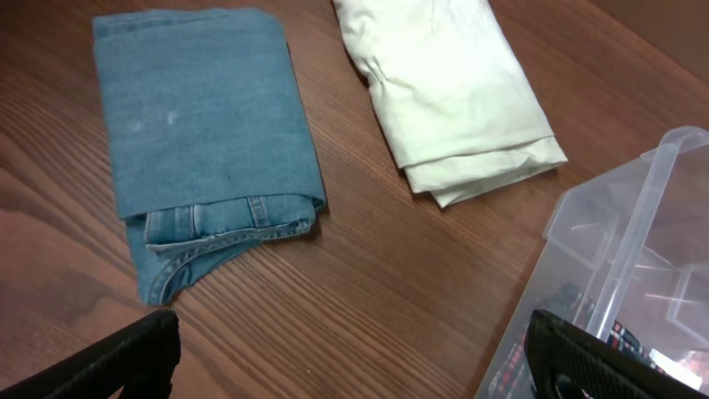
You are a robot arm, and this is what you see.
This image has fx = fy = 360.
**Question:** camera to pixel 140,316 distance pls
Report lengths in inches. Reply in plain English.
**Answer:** The camera sees pixel 140,316 at a depth of 12.6 in.

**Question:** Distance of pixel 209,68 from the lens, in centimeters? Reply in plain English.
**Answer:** Looking through the camera, pixel 209,68 is about 33.3 cm away.

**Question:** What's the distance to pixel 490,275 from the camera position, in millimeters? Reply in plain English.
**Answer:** Relative to the camera, pixel 490,275 sits at a depth of 379 mm.

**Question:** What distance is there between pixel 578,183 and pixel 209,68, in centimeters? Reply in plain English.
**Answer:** The 3D distance between pixel 578,183 and pixel 209,68 comes to 42.0 cm.

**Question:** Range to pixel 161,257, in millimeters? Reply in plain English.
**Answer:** The distance between the lens and pixel 161,257 is 306 mm.

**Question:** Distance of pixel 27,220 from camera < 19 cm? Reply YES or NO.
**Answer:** NO.

